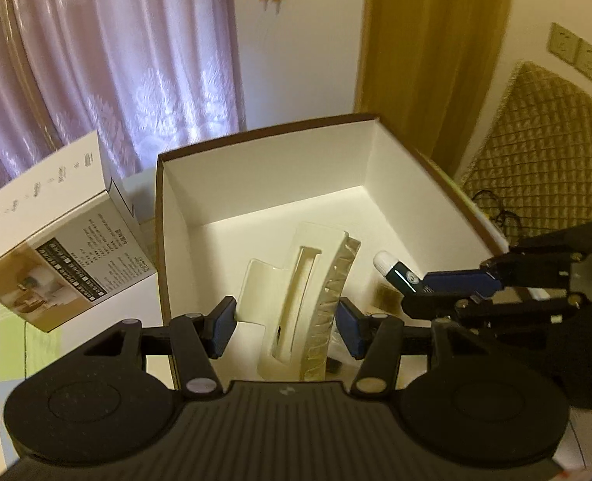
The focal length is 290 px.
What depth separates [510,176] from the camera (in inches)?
24.53

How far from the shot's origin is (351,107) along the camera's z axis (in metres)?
0.532

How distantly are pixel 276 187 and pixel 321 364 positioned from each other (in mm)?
239

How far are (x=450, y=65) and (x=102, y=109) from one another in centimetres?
125.1

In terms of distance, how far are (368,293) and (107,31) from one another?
1.230 m

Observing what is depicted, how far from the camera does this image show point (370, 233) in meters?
0.343

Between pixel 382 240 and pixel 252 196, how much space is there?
16.2 centimetres

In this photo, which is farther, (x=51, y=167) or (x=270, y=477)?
(x=51, y=167)

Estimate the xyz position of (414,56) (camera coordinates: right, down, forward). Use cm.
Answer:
(23.8, -36.4, 45.7)

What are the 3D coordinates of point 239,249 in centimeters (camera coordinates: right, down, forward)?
(-6.4, 1.0, 32.7)

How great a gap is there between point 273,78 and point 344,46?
42.6cm

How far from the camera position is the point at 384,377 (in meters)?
0.064

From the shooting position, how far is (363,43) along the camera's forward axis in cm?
41.1

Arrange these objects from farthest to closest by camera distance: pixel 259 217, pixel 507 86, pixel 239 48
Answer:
pixel 239 48, pixel 507 86, pixel 259 217

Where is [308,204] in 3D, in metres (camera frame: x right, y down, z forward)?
(0.016, -0.046, 0.368)

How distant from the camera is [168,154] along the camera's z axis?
254 mm

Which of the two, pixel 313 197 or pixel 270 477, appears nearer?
pixel 270 477

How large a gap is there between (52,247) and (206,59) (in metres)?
1.121

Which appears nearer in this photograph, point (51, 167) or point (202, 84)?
point (51, 167)

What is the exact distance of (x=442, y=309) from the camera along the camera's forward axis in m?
0.158

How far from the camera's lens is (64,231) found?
0.189m

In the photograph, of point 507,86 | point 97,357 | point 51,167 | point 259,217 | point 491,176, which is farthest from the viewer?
point 491,176

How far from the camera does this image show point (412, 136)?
0.645 m
